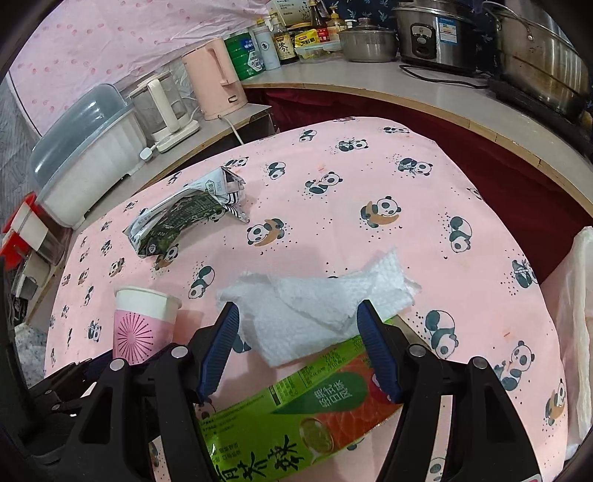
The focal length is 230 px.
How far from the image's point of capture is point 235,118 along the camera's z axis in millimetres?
524

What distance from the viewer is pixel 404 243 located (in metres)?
0.162

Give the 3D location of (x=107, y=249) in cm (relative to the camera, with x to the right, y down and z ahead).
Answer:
(-30.0, 0.1, 27.0)

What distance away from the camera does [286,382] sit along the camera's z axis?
114 mm

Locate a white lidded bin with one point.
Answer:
[88, 156]

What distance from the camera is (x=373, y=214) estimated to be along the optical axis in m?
0.185

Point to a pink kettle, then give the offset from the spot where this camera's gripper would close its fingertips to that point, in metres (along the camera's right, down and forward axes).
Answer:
(217, 83), offset (-0.228, -0.501, 0.365)

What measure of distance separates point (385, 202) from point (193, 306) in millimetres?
187

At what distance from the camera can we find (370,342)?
9.3 centimetres

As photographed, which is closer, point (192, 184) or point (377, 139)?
point (192, 184)

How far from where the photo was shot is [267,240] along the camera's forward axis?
19.6cm

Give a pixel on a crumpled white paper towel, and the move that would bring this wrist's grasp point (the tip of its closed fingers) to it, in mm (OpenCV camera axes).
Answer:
[318, 300], offset (11, -5, 7)

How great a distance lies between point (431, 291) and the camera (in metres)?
0.136

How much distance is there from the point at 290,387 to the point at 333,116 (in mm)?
552

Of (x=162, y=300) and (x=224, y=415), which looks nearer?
(x=224, y=415)

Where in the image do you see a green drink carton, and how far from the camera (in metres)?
(296, 415), 0.097 metres

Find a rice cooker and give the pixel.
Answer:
(433,33)

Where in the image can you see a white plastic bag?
(578, 333)

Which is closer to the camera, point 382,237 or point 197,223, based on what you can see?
point 382,237

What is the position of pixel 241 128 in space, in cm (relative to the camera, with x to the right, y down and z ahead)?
(-14.2, -30.4, 50.9)

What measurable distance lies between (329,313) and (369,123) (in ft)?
0.894

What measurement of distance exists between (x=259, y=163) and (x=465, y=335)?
27.8 cm

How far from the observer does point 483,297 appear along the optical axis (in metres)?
0.119
